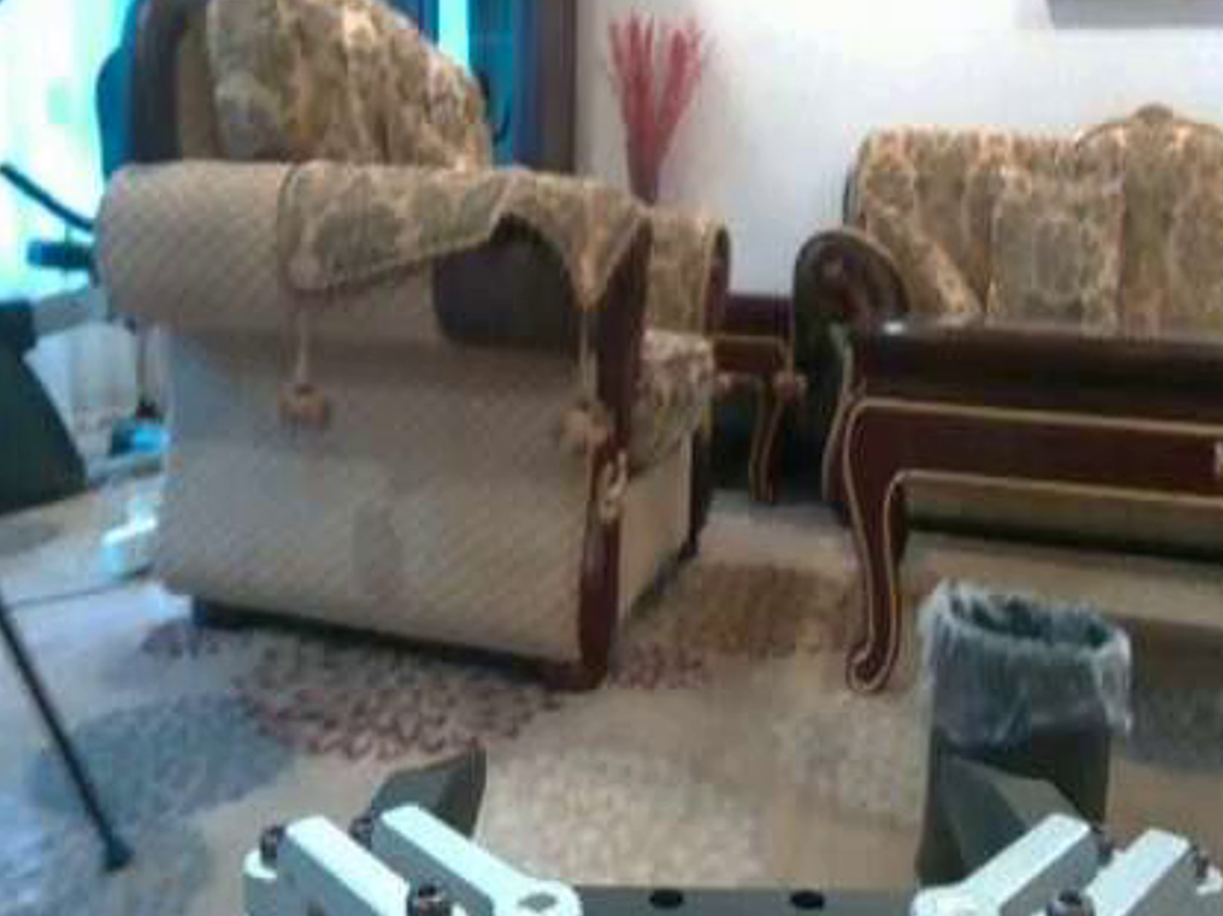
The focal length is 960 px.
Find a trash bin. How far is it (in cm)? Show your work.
Position in the image: (1024, 675)
Edge pixels: (931, 733), (1111, 735)
Apparent size = √((1111 − 931)² + (735 − 733)²) = 180 px
Physical size ≈ 20.1 cm
Depth = focal length × physical size / apparent size = 960 × 20.1 / 180 = 107.2 cm
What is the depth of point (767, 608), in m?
2.111
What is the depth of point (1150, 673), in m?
1.875
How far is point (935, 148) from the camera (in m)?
3.257
